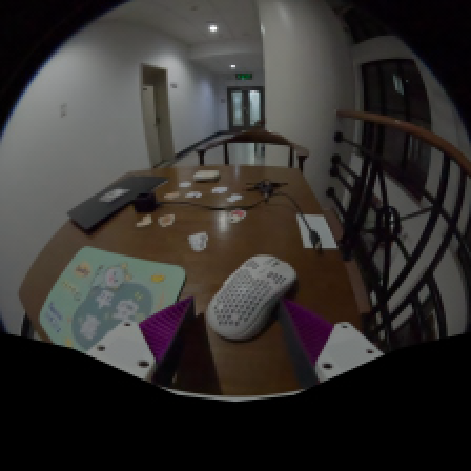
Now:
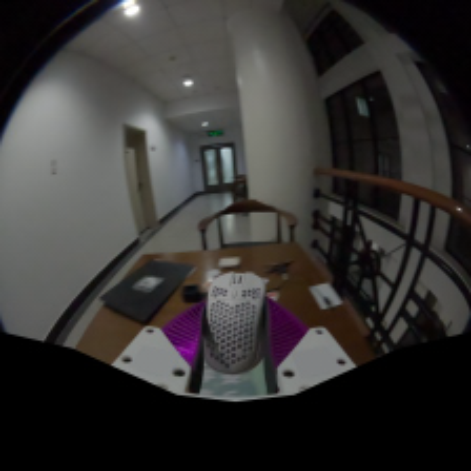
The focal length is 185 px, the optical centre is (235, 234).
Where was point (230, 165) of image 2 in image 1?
[257, 107]
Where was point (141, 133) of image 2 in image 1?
[162, 72]
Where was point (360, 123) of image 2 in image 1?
[395, 97]
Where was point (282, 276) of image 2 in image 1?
[264, 196]
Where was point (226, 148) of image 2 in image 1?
[254, 91]
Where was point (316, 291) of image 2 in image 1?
[304, 221]
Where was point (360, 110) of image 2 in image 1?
[396, 86]
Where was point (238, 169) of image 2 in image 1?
[266, 112]
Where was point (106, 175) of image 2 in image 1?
[119, 110]
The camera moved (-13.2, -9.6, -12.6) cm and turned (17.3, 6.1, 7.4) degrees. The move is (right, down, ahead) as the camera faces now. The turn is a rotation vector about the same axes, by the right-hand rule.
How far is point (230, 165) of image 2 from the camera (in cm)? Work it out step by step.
In image 1: (257, 107)
Lens distortion: too large to triangulate
Depth ≈ 668.2 cm
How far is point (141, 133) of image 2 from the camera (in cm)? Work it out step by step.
In image 1: (162, 72)
Lens distortion: too large to triangulate
Depth ≈ 288.8 cm
